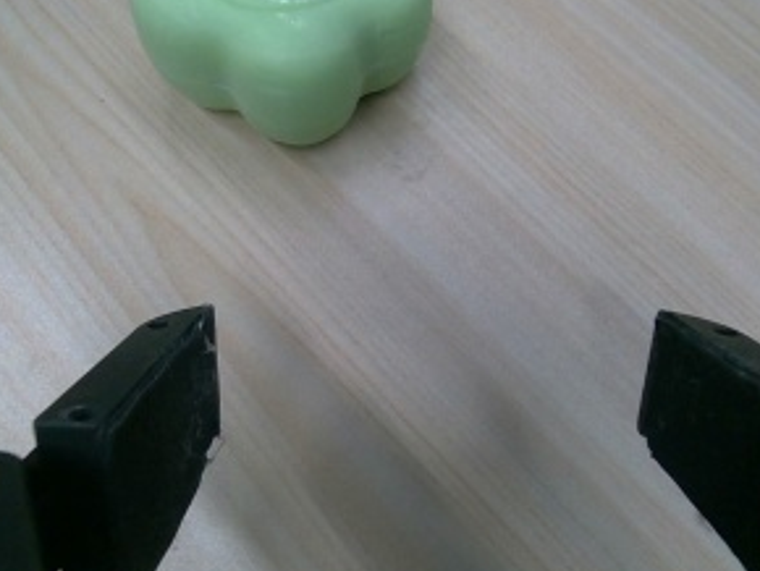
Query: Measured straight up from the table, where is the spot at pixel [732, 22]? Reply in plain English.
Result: Its height is 0 mm.
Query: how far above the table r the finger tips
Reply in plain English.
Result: The drop is 22 mm.
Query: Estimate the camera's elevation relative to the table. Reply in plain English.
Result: It's 132 mm up.
